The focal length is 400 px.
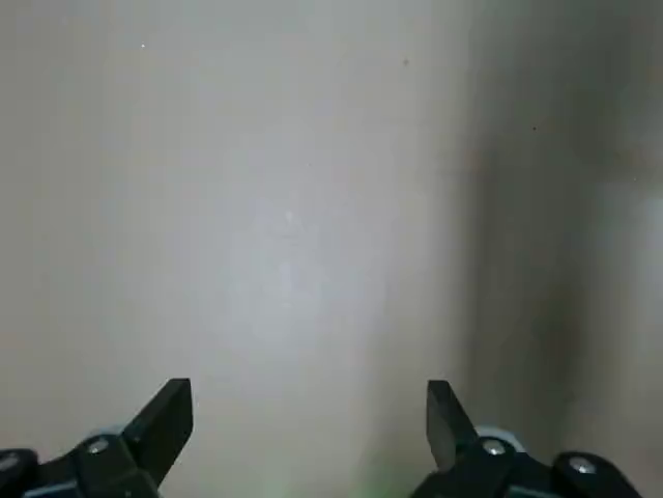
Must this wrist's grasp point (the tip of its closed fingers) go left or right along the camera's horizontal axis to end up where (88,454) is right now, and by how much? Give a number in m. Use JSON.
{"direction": "left", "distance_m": 0.049}

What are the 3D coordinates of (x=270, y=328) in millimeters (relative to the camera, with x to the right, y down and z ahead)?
(-97, 114, 625)

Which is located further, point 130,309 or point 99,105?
point 130,309

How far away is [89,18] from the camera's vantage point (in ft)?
1.81

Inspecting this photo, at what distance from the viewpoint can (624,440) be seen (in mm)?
606

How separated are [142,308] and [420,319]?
1.431ft

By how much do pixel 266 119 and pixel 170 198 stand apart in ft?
0.61

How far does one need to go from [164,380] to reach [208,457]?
157 mm

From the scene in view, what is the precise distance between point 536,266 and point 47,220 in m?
0.74

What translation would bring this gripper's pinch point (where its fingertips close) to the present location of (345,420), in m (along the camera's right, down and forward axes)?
(0.028, 0.217, 0.491)

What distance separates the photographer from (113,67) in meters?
0.56

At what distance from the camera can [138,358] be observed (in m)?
0.66

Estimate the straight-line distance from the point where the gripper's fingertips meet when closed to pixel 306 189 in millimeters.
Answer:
441

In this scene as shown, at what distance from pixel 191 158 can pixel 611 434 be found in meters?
0.75

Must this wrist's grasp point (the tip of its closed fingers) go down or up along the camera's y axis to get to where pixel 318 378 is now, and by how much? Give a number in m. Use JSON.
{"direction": "down", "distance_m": 0.144}

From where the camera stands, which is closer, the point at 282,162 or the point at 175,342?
the point at 282,162

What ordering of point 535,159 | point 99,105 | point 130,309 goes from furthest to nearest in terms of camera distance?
point 130,309 > point 99,105 > point 535,159

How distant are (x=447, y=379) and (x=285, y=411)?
263 mm

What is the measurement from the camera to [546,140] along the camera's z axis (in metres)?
0.53

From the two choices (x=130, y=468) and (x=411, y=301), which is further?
(x=411, y=301)

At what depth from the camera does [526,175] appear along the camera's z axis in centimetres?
53.8

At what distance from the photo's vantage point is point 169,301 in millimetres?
632

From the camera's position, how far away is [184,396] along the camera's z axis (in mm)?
138

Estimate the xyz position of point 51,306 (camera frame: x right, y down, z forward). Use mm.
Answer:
(-465, 85, 656)

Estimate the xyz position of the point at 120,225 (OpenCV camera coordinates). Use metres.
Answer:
(-0.326, -0.045, 0.613)

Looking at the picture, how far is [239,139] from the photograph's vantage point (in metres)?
0.57

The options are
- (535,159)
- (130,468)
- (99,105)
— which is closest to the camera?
(130,468)
